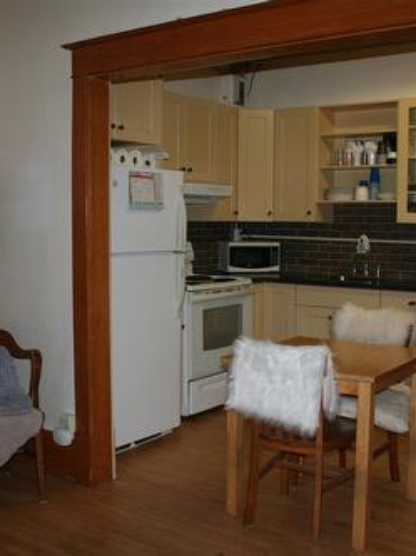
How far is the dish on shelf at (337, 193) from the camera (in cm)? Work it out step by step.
Edge pixels: (325, 194), (353, 194)
Actual size ≈ 22.6 cm
Size in the image = 353 − 325 = 28 px
Focal length ≈ 710 px
Distance = focal length × actual size ÷ size in the image = 710 × 22.6 ÷ 28 = 573.1 cm
